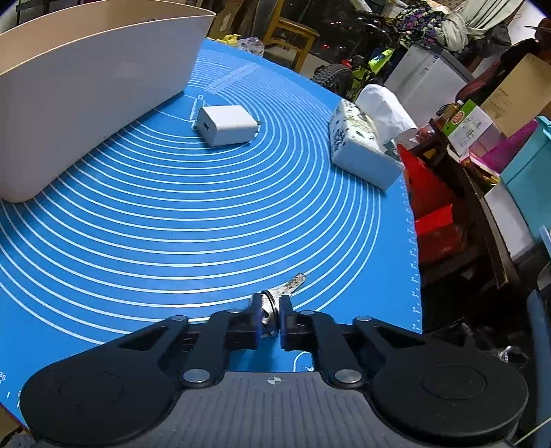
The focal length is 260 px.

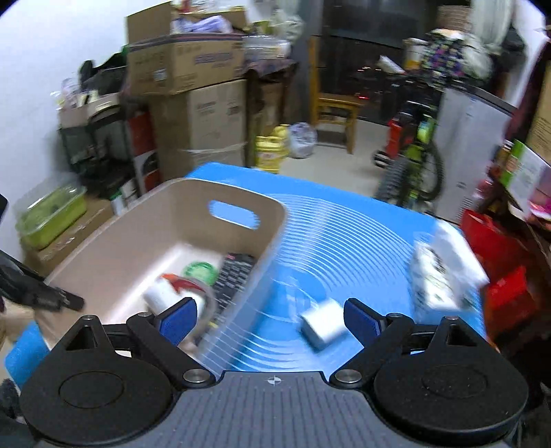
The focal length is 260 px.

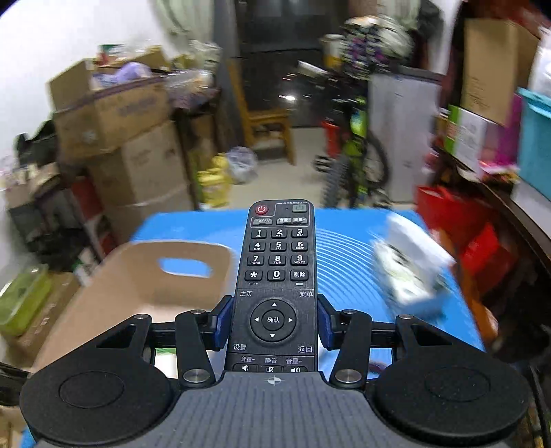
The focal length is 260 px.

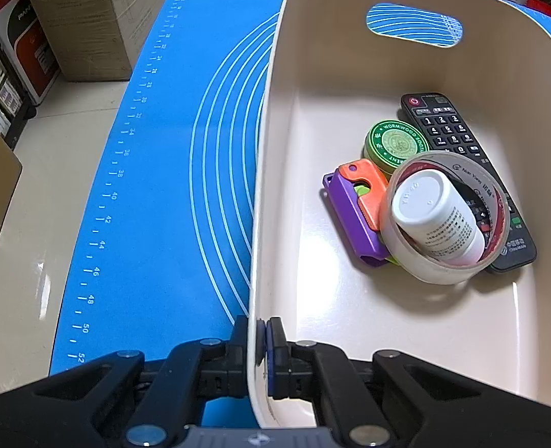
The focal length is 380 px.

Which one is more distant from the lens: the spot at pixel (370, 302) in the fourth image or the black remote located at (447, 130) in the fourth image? The black remote located at (447, 130) in the fourth image is more distant.
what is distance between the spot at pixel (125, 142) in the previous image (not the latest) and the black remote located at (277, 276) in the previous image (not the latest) The distance is about 948 millimeters.
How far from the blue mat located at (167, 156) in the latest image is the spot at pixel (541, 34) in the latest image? My estimate is 302 millimeters.
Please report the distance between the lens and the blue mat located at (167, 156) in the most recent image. It's roughly 276 millimeters from the lens.
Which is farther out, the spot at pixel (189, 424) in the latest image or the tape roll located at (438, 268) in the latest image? That would be the tape roll located at (438, 268) in the latest image.
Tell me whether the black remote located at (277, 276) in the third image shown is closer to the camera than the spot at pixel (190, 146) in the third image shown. yes
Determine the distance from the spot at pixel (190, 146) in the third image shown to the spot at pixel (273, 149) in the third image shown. Close to 1263 millimeters.
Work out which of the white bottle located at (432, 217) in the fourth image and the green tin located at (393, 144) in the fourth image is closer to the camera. The white bottle is nearer.
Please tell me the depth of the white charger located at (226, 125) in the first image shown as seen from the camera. Around 231 millimeters.
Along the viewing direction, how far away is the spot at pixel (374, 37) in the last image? About 264 millimeters.
